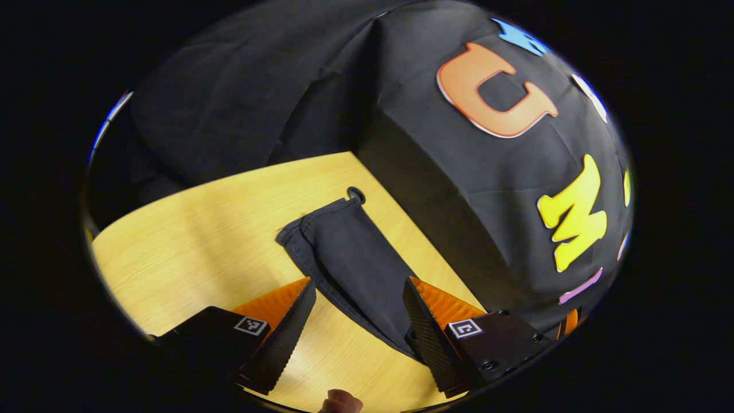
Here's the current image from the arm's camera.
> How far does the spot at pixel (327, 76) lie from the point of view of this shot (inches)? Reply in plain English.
Seen from the camera, the spot at pixel (327, 76) lies at a depth of 16.5 in.
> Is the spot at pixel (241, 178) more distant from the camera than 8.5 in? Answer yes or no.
Yes.
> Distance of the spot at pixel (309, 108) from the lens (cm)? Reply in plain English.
The distance from the camera to the spot at pixel (309, 108) is 50.7 cm.
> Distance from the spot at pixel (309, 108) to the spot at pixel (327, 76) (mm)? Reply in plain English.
A string stretched from the spot at pixel (327, 76) to the spot at pixel (309, 108) would measure 141 mm.
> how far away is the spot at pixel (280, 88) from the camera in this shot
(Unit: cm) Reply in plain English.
From the viewpoint of this photo, the spot at pixel (280, 88) is 39.7 cm away.
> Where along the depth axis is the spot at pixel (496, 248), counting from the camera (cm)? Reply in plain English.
Along the camera's viewing axis, the spot at pixel (496, 248) is 42.7 cm out.
